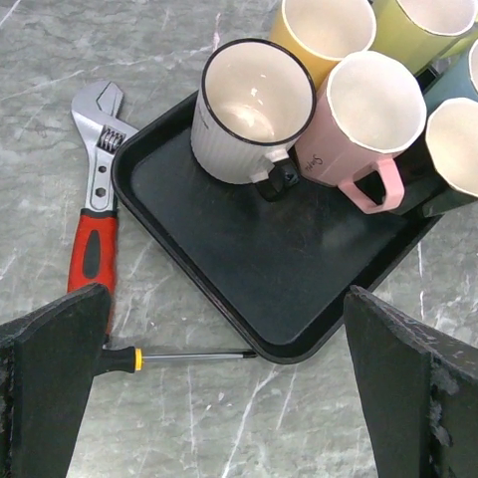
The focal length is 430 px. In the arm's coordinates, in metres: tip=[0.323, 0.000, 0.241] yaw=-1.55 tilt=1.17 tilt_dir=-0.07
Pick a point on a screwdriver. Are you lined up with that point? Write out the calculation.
Screwdriver: pixel (126, 358)
Where the gripper would land if it went straight down: (175, 333)
Error right in the image ≈ -0.037 m
Error up in the image ≈ -0.022 m
Image right, in the arm's axes = (cos(yaw), sin(yaw)) = (cos(-1.55), sin(-1.55)) = (0.021, -1.000)
Image up, in the arm's axes = (-sin(yaw), cos(yaw)) = (1.000, 0.021)
Move = error right × image right + error up × image up = -0.037 × (0.021, -1.000) + (-0.022) × (1.000, 0.021) = (-0.023, 0.037) m
New position = tip + move = (0.323, 0.000) + (-0.023, 0.037) = (0.300, 0.037) m
Length of the move = √((-0.023)² + 0.037²) = 0.044 m
Lined up (within 0.02 m)? 0.044 ≥ 0.02, so no
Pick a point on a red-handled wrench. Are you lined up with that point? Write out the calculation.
Red-handled wrench: pixel (98, 102)
Where the gripper would land if it went straight down: (175, 333)
Error right in the image ≈ -0.081 m
Error up in the image ≈ 0.198 m
Image right, in the arm's axes = (cos(yaw), sin(yaw)) = (cos(-1.55), sin(-1.55)) = (0.021, -1.000)
Image up, in the arm's axes = (-sin(yaw), cos(yaw)) = (1.000, 0.021)
Move = error right × image right + error up × image up = -0.081 × (0.021, -1.000) + 0.198 × (1.000, 0.021) = (0.196, 0.085) m
New position = tip + move = (0.323, 0.000) + (0.196, 0.085) = (0.519, 0.085) m
Length of the move = √(0.196² + 0.085²) = 0.214 m
Lined up (within 0.02 m)? 0.214 ≥ 0.02, so no
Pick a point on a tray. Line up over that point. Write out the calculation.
Tray: pixel (273, 256)
Where the gripper would land if it went straight down: (175, 333)
Error right in the image ≈ 0.085 m
Error up in the image ≈ 0.071 m
Image right, in the arm's axes = (cos(yaw), sin(yaw)) = (cos(-1.55), sin(-1.55)) = (0.021, -1.000)
Image up, in the arm's axes = (-sin(yaw), cos(yaw)) = (1.000, 0.021)
Move = error right × image right + error up × image up = 0.085 × (0.021, -1.000) + 0.071 × (1.000, 0.021) = (0.073, -0.084) m
New position = tip + move = (0.323, 0.000) + (0.073, -0.084) = (0.396, -0.084) m
Length of the move = √(0.073² + (-0.084)²) = 0.111 m
Already lined up (within 0.02 m)? 0.111 ≥ 0.02, so no
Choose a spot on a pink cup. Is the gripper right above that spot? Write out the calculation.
Pink cup: pixel (367, 124)
Where the gripper would land if it went straight down: (175, 333)
Error right in the image ≈ 0.133 m
Error up in the image ≈ 0.156 m
Image right, in the arm's axes = (cos(yaw), sin(yaw)) = (cos(-1.55), sin(-1.55)) = (0.021, -1.000)
Image up, in the arm's axes = (-sin(yaw), cos(yaw)) = (1.000, 0.021)
Move = error right × image right + error up × image up = 0.133 × (0.021, -1.000) + 0.156 × (1.000, 0.021) = (0.159, -0.130) m
New position = tip + move = (0.323, 0.000) + (0.159, -0.130) = (0.482, -0.130) m
Length of the move = √(0.159² + (-0.130)²) = 0.205 m
Lined up (within 0.02 m)? 0.205 ≥ 0.02, so no
